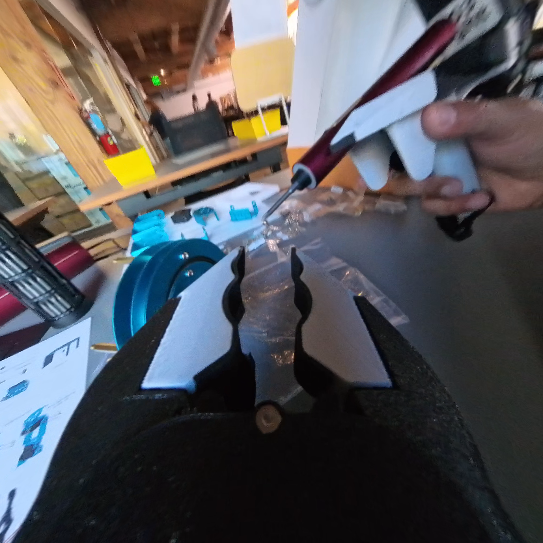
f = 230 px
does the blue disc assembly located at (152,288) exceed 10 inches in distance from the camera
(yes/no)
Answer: No.
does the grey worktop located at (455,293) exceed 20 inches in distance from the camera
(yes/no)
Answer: No.
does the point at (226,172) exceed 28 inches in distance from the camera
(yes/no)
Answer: Yes.
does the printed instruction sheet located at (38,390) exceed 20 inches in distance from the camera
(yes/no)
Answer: No.
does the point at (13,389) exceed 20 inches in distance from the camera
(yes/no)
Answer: No.
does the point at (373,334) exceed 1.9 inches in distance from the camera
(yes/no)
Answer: Yes.
